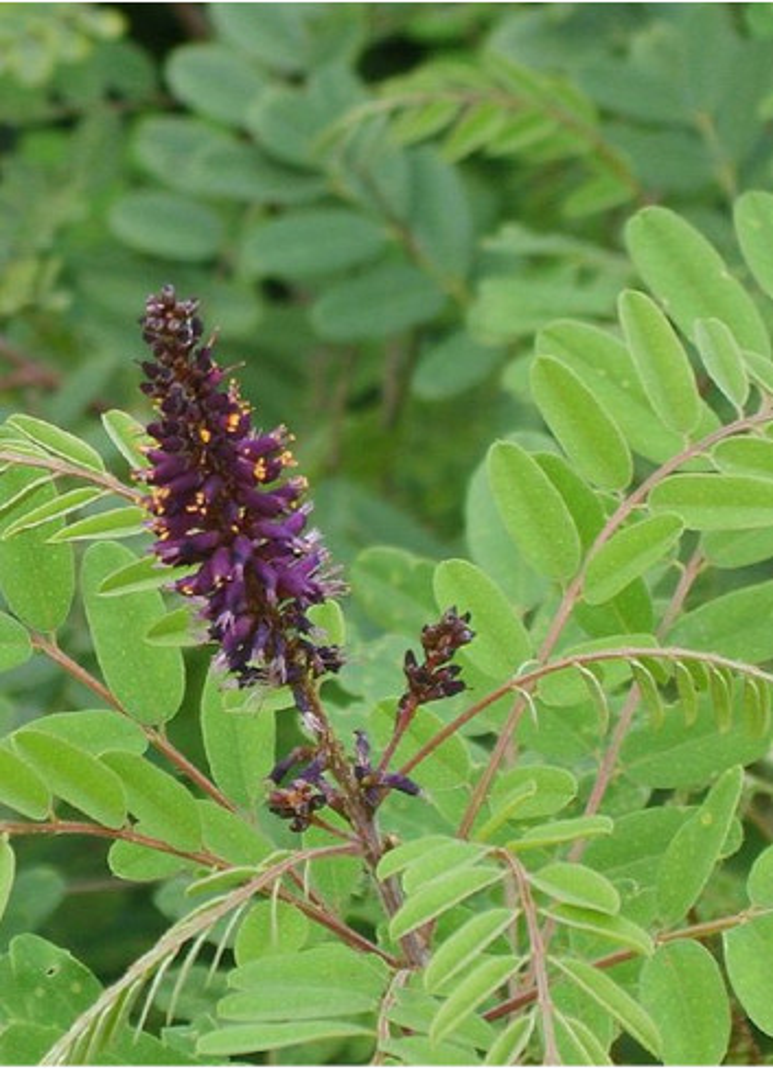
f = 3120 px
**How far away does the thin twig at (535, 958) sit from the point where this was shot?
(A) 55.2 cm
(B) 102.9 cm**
A

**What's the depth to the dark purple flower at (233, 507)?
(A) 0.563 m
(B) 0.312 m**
A

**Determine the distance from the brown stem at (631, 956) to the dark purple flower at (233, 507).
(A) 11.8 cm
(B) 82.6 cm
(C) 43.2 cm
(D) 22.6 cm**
A

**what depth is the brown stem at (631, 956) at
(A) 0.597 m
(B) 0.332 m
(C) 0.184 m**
A

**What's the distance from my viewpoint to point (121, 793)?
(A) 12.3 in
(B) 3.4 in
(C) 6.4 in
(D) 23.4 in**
D

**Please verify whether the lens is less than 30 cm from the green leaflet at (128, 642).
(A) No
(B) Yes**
A

